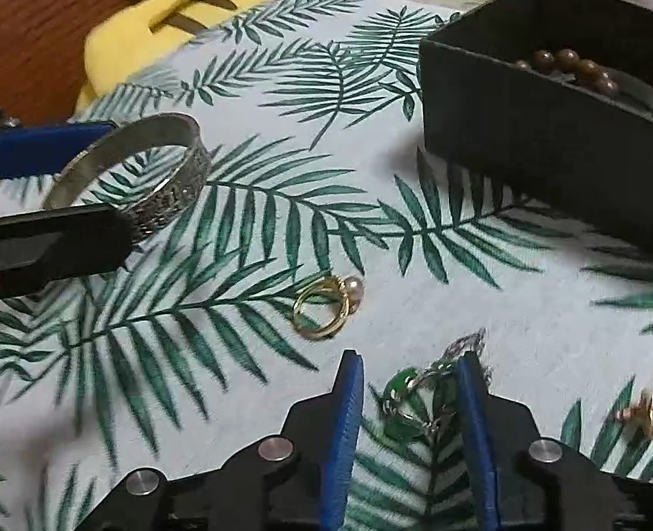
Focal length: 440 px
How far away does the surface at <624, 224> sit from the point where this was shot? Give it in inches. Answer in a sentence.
The distance between the lens and the surface at <624, 224> is 5.5 in.

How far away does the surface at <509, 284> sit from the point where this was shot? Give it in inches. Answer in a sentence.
The distance between the lens and the surface at <509, 284> is 5.7 in.

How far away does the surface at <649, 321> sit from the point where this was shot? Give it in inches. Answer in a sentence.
The distance between the lens and the surface at <649, 321> is 4.9 in.

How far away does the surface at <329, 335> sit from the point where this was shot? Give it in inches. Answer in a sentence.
The distance between the lens and the surface at <329, 335> is 5.8 in.

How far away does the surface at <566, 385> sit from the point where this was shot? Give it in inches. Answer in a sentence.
The distance between the lens and the surface at <566, 385> is 4.7 in.

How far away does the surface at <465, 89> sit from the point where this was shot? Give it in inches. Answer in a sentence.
The distance between the lens and the surface at <465, 89> is 6.0 in.

